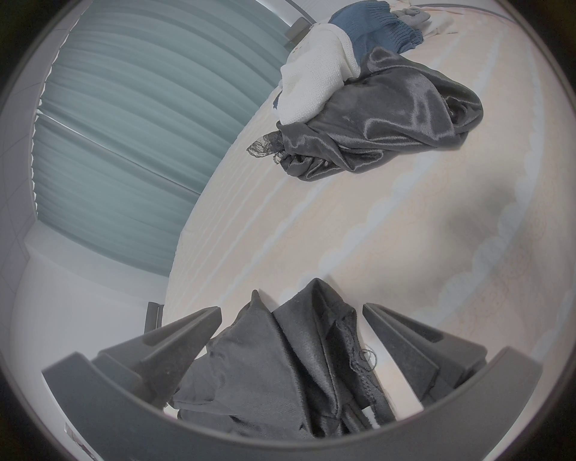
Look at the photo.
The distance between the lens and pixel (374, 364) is 0.07 metres.
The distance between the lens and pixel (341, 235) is 0.13 metres.
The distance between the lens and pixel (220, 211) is 0.45 metres.
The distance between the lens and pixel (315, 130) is 0.15 metres.
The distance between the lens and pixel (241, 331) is 0.15 metres.
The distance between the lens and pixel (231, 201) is 0.39 metres.
